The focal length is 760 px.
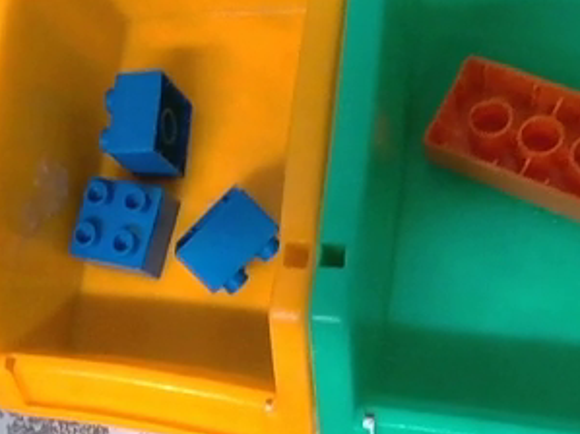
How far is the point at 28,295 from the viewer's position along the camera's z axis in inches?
10.19

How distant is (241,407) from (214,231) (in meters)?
0.060

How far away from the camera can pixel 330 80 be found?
21.1 cm

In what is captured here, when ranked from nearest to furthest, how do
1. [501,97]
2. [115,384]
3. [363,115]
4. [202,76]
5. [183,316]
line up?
[363,115]
[115,384]
[501,97]
[183,316]
[202,76]

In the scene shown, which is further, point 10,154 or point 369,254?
point 10,154

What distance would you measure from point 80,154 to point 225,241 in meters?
0.077

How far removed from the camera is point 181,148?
295 mm

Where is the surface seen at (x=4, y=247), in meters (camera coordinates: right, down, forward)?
(-0.096, 0.010, 0.246)

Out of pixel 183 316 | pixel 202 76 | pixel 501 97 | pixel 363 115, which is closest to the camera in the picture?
pixel 363 115

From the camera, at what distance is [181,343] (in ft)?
0.915

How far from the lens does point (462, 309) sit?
0.259 meters

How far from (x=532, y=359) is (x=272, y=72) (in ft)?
0.461

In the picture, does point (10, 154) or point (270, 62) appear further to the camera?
point (270, 62)

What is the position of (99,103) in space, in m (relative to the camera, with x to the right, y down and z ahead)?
(-0.076, -0.045, 0.300)

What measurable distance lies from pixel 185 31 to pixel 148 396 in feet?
0.504

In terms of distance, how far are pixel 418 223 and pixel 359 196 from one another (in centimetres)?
7.6

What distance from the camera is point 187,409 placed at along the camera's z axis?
234 mm

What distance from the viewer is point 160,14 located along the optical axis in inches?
12.27

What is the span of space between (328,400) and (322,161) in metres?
0.065

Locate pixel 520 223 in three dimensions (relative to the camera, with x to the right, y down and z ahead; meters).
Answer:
(0.075, 0.003, 0.263)

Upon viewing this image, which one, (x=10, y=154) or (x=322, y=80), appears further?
(x=10, y=154)

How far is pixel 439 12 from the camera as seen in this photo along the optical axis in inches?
11.28

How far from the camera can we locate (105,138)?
0.277 m
